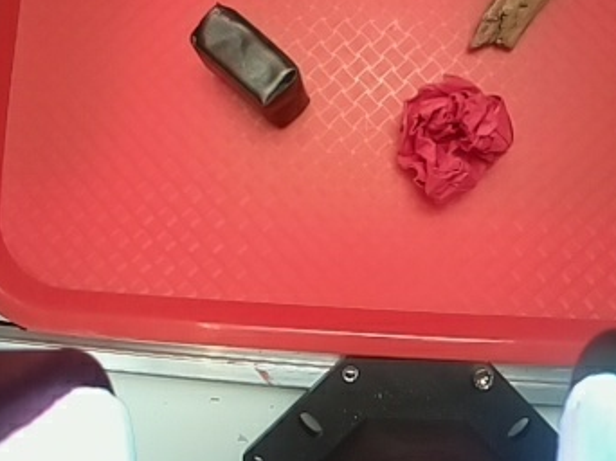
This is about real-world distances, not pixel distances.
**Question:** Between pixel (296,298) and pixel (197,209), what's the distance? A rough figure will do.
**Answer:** 6 centimetres

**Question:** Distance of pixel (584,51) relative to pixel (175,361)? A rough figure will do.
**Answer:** 25 centimetres

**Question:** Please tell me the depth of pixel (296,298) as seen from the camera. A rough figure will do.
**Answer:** 29 centimetres

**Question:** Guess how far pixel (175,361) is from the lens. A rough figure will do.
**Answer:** 30 centimetres

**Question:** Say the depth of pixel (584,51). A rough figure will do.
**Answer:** 28 centimetres

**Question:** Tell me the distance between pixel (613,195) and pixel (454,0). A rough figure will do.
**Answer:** 12 centimetres

